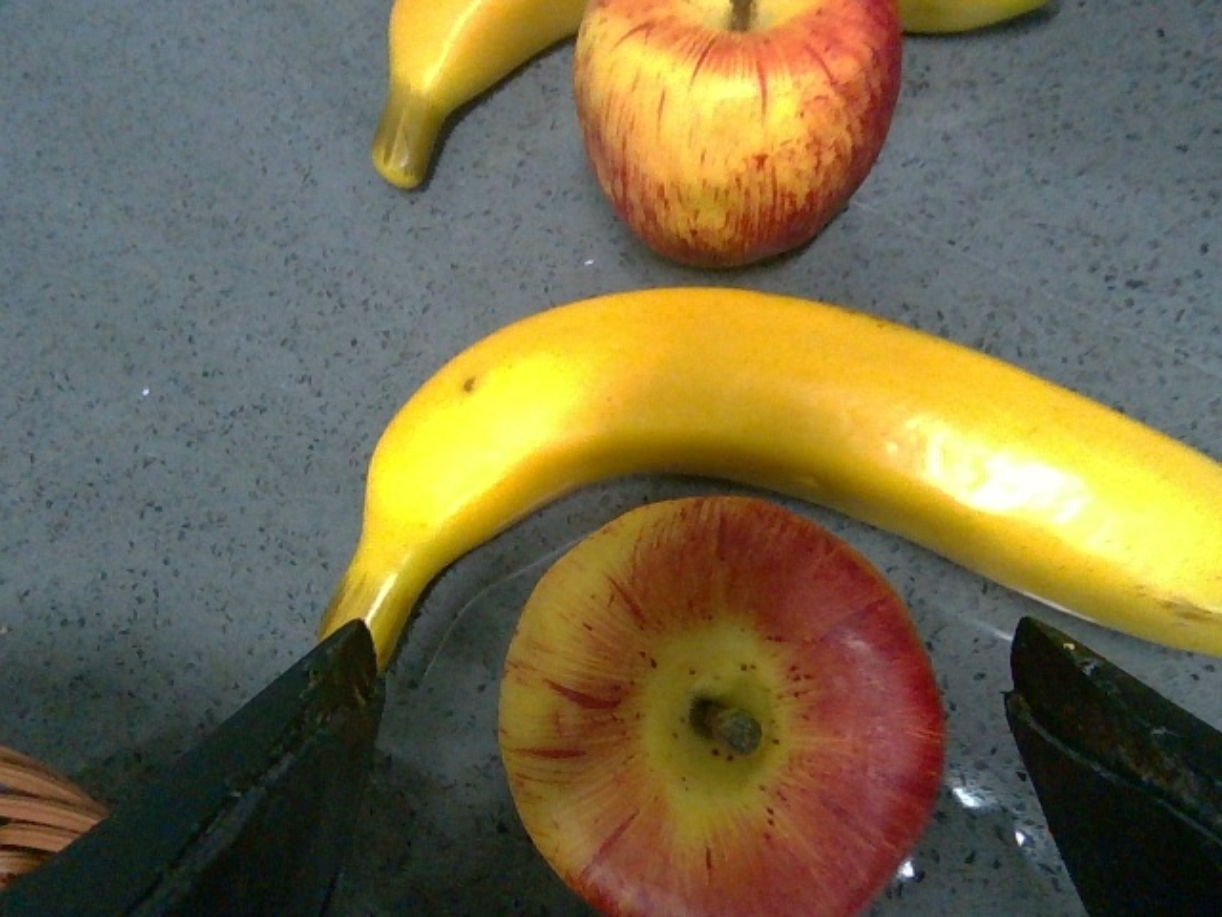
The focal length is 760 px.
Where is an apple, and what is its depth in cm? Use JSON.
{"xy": [722, 725], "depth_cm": 10.5}
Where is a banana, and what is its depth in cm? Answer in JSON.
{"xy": [871, 419], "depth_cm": 14.3}
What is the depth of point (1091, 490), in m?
0.13
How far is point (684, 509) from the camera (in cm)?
11.8
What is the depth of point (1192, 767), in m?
0.07
